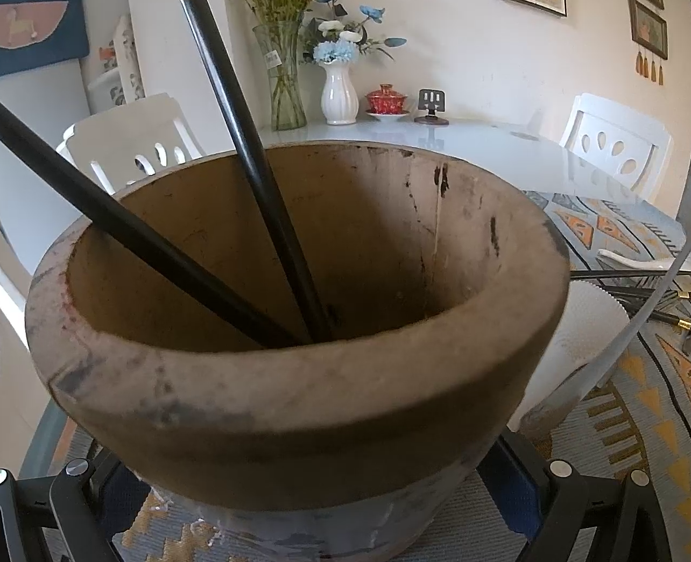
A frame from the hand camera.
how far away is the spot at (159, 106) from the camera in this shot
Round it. 51 centimetres
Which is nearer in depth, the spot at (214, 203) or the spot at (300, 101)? The spot at (214, 203)
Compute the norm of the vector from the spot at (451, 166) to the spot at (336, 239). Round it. 4 centimetres
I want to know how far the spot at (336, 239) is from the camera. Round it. 10 centimetres
